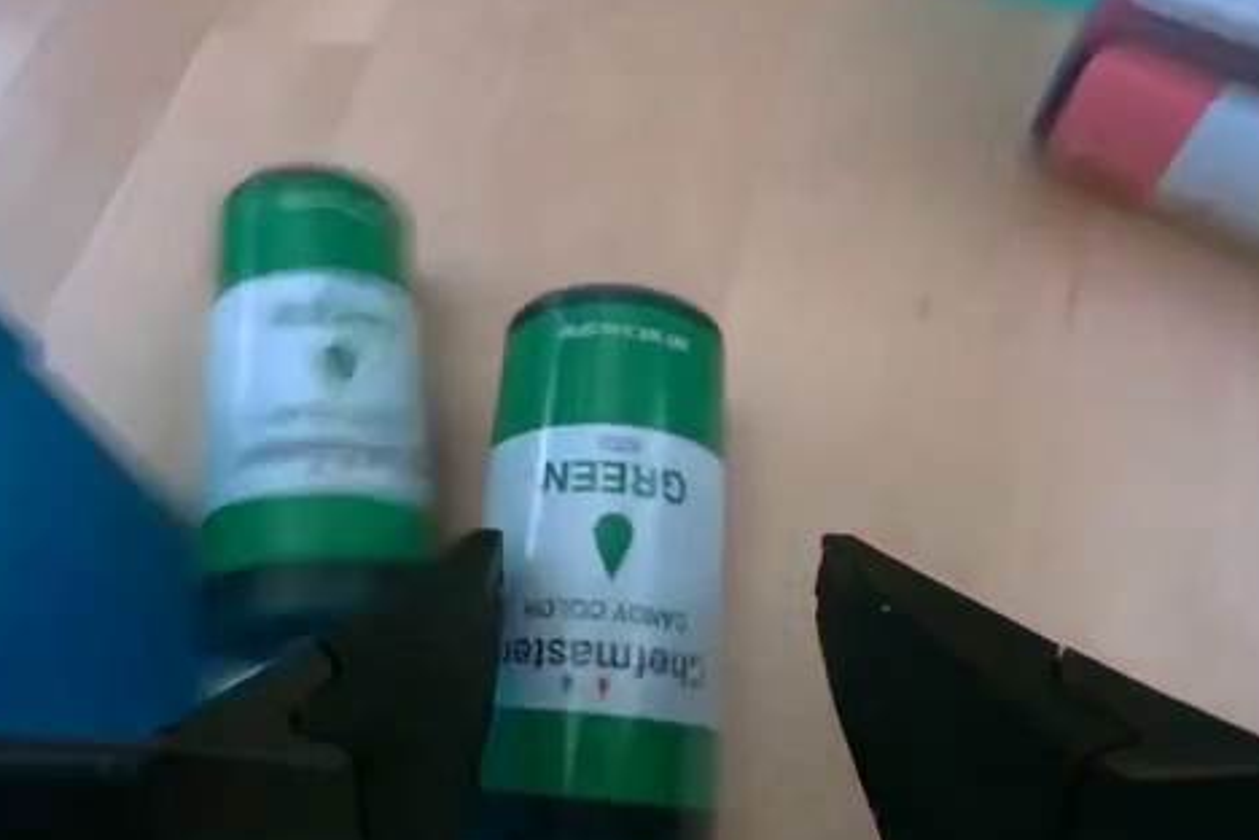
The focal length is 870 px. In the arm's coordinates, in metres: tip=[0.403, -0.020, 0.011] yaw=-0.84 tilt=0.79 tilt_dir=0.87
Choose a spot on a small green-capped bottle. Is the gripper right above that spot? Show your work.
Small green-capped bottle: pixel (603, 531)
Going straight down, the gripper lands at: (655, 569)
Offset right in the picture ≈ -0.005 m
Offset up in the picture ≈ 0.002 m
Picture right, in the arm's axes = (cos(yaw), sin(yaw)) = (cos(-0.84), sin(-0.84)) = (0.667, -0.745)
Picture up, in the arm's axes = (-sin(yaw), cos(yaw)) = (0.745, 0.667)
Move = offset right × picture right + offset up × picture up = -0.005 × (0.667, -0.745) + 0.002 × (0.745, 0.667) = (-0.002, 0.005) m
Goal = tip + move = (0.403, -0.020) + (-0.002, 0.005) = (0.401, -0.015) m
Length of the move = √((-0.002)² + 0.005²) = 0.005 m
Lined up (within 0.02 m)? 0.005 < 0.02, so yes
